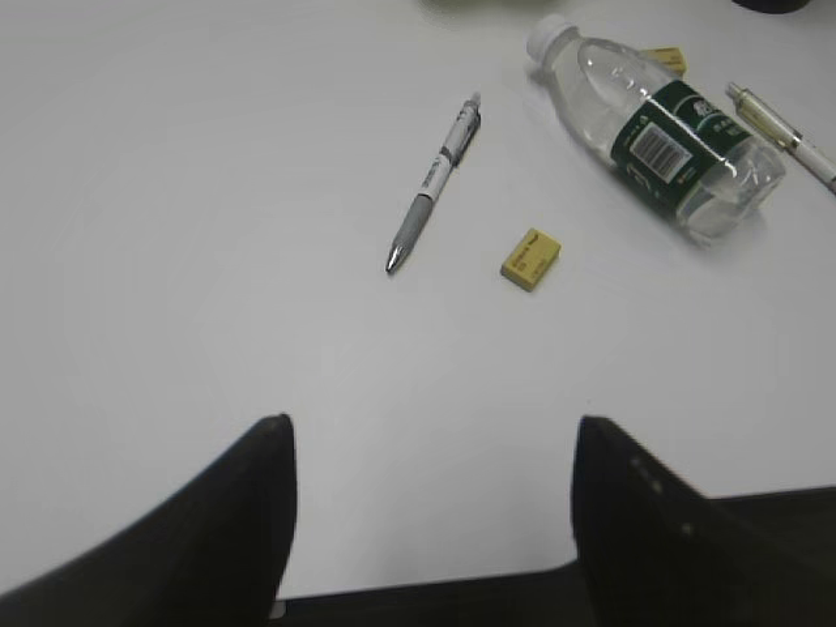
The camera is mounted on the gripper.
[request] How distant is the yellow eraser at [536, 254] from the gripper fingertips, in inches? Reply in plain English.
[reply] The separation between the fingertips and the yellow eraser at [536, 254] measures 10.4 inches.
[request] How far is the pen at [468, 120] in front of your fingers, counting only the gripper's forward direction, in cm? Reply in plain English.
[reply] The fingertips would come level with the pen at [468, 120] after a forward move of 32.8 centimetres.
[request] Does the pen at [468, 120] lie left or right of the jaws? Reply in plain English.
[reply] In this image, the pen at [468, 120] sits on the gripper's right.
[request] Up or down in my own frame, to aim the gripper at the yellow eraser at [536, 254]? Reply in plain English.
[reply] For pointing at the yellow eraser at [536, 254], the required vertical shift in the end effector's frame is down.
